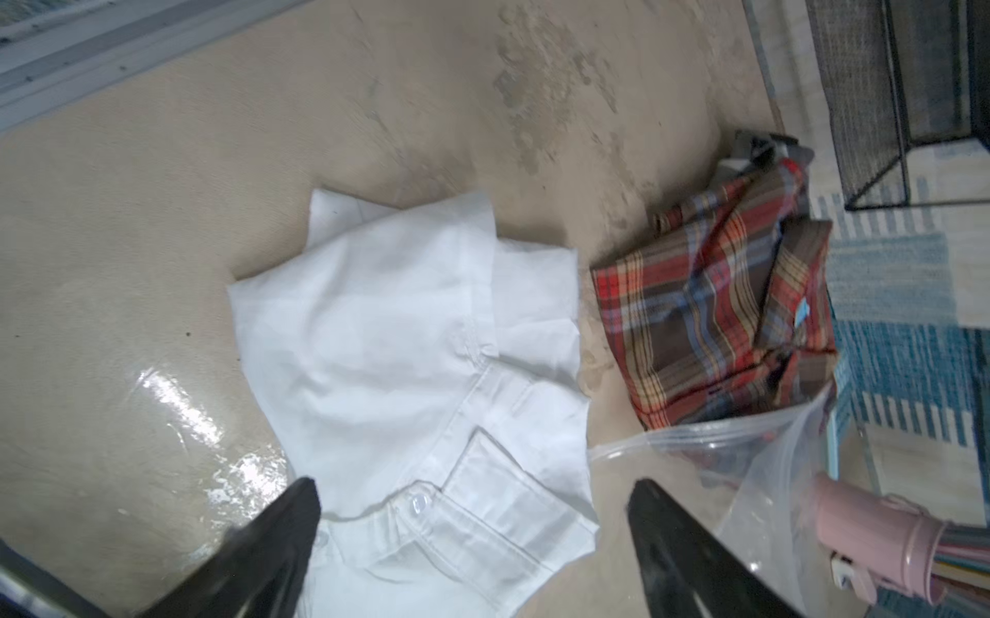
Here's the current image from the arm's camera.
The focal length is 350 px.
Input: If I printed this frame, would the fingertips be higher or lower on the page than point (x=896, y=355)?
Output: Lower
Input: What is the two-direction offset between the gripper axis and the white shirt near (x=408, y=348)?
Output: 4.8 cm left; 3.5 cm down
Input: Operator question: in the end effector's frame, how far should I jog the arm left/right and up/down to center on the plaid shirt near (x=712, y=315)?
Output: 20.6 cm right; 6.4 cm down
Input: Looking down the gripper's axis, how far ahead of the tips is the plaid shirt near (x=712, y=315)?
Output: About 21.1 cm
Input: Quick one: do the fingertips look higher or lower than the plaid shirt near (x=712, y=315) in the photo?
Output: Lower
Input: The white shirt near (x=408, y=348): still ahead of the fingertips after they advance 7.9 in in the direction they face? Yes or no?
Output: No
